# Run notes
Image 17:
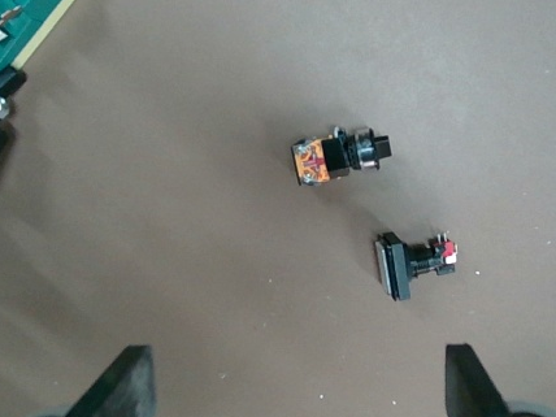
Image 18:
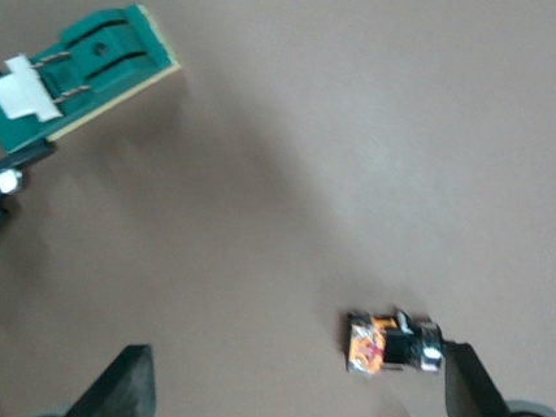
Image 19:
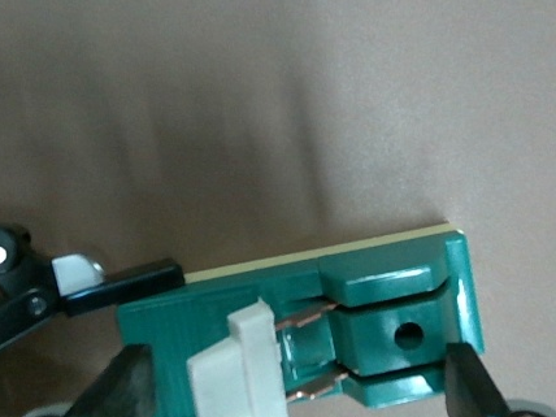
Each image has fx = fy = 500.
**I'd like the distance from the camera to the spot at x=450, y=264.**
16.4cm

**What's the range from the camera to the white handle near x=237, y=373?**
14.4cm

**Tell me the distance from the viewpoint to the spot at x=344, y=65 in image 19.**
18.4cm

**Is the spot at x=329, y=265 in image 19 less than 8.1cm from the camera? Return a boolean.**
false

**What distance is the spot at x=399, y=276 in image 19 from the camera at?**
14.8cm

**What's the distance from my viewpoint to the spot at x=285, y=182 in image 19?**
19.0cm

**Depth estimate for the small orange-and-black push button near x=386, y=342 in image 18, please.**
34.7cm

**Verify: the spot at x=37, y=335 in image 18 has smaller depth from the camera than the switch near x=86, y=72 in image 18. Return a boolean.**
false

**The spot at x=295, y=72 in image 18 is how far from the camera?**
34.6cm

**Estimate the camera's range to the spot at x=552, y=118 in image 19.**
18.3cm

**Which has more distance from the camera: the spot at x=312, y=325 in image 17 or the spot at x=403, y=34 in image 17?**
the spot at x=312, y=325 in image 17

